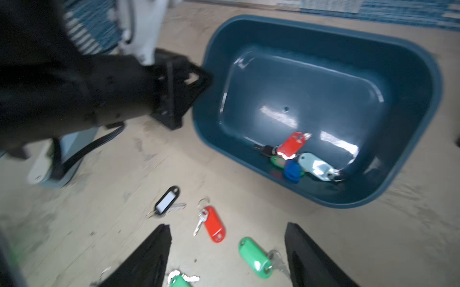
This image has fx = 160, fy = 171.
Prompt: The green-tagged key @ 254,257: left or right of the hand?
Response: right

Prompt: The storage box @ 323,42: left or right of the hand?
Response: right

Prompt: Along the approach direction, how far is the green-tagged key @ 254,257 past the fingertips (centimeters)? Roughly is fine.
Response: 6 centimeters

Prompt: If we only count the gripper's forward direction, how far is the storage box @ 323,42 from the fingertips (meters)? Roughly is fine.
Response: 0.15 meters

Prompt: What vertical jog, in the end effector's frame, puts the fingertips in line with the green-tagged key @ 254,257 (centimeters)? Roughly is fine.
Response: down by 13 centimeters

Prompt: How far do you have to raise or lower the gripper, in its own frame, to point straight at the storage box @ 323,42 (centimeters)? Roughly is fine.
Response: up by 10 centimeters

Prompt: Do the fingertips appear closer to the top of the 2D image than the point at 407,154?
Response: no

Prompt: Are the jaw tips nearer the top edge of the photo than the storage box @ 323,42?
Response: no

